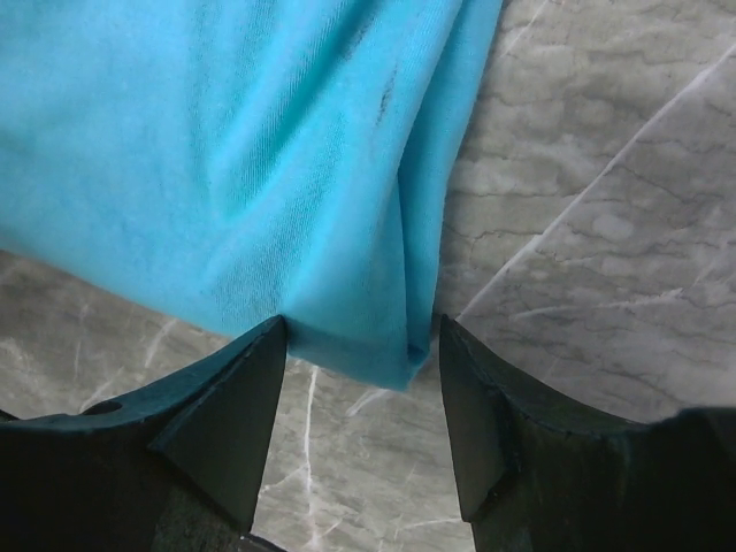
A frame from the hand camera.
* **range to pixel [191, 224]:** 15.0 centimetres
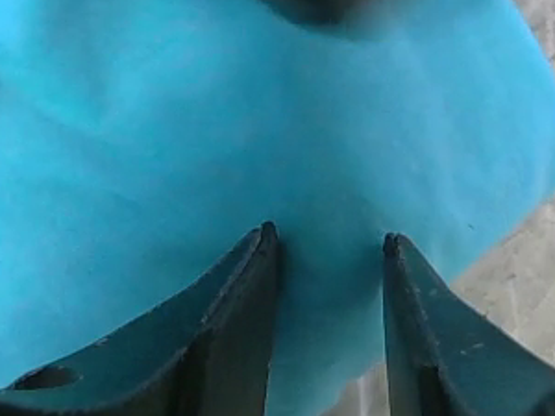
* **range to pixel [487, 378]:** 7.6 centimetres
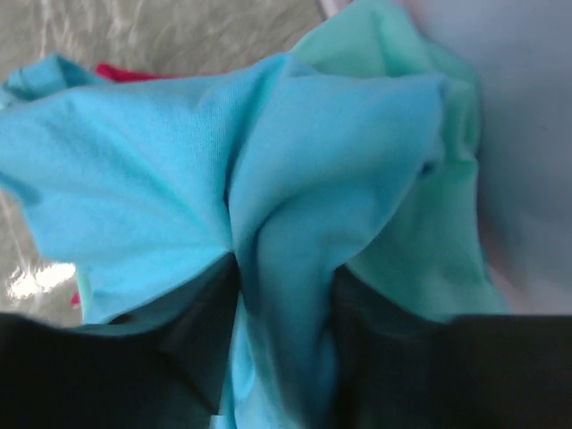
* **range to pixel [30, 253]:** 23.6 centimetres
